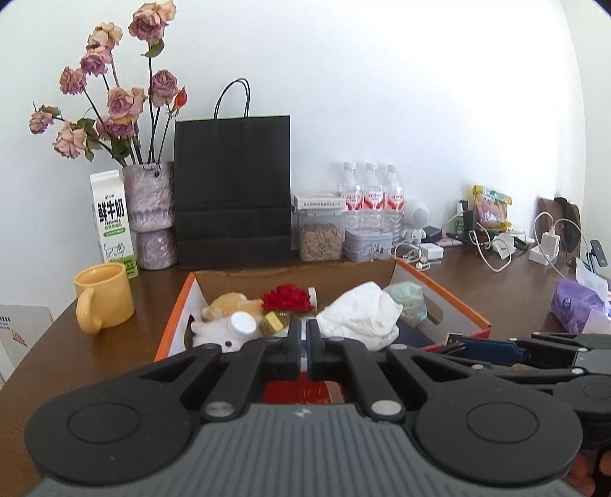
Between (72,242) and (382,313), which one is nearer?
(382,313)

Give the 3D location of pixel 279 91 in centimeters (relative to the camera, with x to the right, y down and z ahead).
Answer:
(-6.0, -41.0, 62.8)

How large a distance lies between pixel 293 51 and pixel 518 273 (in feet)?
2.629

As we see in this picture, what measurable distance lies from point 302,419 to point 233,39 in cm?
79.3

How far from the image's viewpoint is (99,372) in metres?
0.265

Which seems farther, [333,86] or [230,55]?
[333,86]

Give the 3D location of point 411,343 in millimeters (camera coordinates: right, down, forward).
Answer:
(121, 99, 294)

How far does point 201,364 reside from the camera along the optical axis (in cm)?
8.0

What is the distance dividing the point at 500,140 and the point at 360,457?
3.635 ft

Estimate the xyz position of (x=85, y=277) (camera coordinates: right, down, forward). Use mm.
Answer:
(-363, 36, 372)

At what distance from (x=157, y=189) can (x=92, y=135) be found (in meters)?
0.210

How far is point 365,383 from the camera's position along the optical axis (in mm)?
70

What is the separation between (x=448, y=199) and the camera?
807 mm

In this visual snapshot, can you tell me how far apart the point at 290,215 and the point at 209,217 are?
186 mm

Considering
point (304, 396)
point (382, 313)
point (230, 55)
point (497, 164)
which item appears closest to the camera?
point (304, 396)

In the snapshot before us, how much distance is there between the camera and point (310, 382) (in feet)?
0.694

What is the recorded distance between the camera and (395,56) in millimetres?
641

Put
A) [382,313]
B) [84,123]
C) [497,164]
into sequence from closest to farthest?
[382,313], [84,123], [497,164]

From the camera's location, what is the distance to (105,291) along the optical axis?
345 mm

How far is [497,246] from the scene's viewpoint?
2.278ft

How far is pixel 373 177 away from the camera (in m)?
0.716

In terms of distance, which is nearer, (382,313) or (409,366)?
(409,366)

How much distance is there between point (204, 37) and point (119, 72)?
0.796 ft
